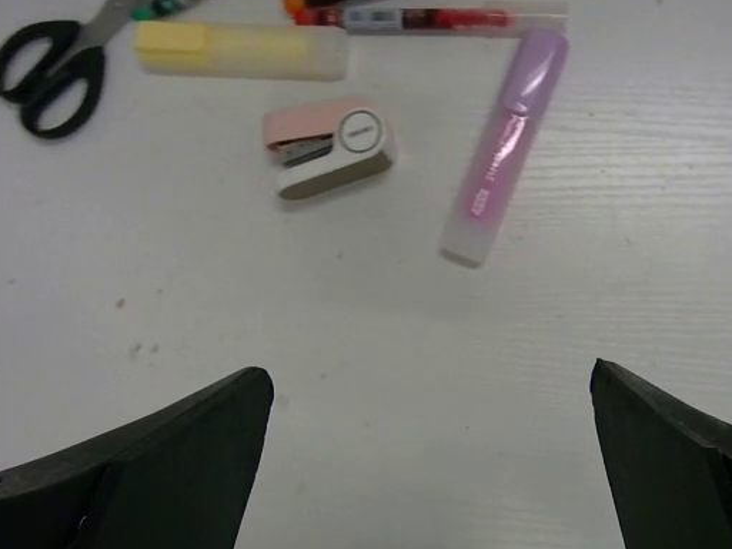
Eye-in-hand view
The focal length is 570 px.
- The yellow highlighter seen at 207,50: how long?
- Around 11.4 cm.
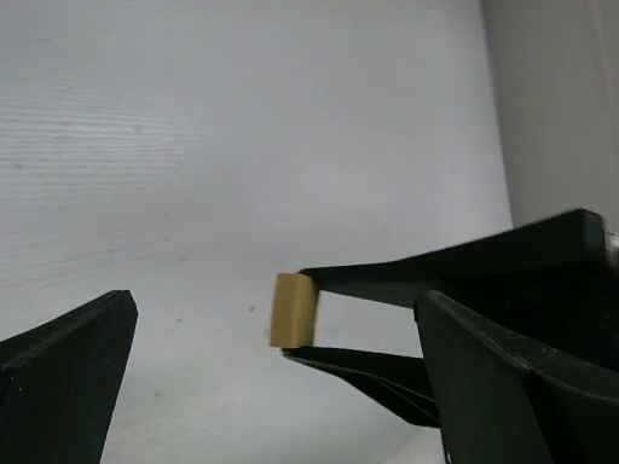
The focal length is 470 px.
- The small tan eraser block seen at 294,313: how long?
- Around 3.2 cm.
